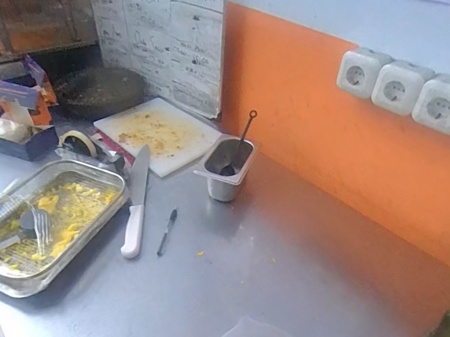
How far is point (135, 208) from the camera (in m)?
0.76
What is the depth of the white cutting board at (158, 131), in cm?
98.1
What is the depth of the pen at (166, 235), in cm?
70.2
